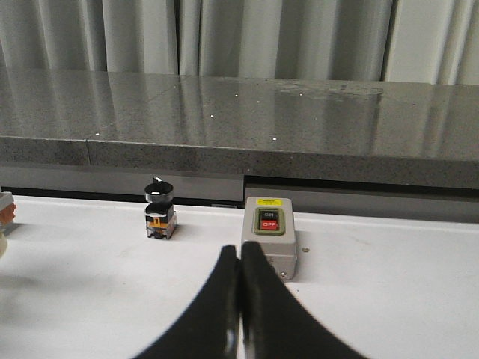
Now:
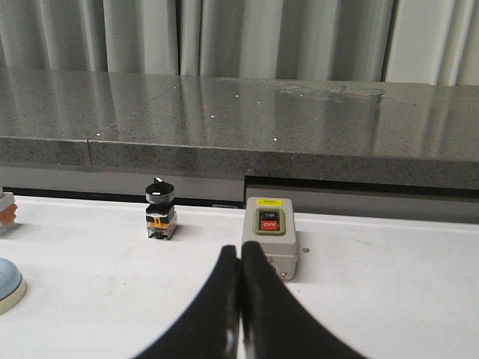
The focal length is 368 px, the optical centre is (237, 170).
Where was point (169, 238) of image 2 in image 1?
[168, 238]
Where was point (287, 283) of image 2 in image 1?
[286, 283]
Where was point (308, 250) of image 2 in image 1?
[308, 249]
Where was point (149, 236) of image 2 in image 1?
[148, 236]
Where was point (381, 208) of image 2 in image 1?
[381, 207]
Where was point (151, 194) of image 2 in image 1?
[150, 193]
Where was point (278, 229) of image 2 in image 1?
[277, 228]
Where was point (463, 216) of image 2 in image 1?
[463, 215]
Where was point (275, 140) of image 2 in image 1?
[274, 139]
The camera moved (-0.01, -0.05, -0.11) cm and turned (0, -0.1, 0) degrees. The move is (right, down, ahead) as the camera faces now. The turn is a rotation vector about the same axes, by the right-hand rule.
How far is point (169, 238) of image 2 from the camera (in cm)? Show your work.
In image 1: (168, 238)
Lens distortion: small
With the camera's turn undone = (168, 238) rotated by (0, 0.1, 0) degrees = (169, 238)
Shift in x = 169 - 169 = 0 px, too small to triangulate
Estimated depth: about 46.7 cm
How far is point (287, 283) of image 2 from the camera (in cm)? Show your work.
In image 1: (286, 283)
Lens distortion: small
With the camera's turn undone = (286, 283) rotated by (0, 0.1, 0) degrees = (287, 283)
Shift in x = 287 - 287 = 0 px, too small to triangulate
Estimated depth: about 39.4 cm
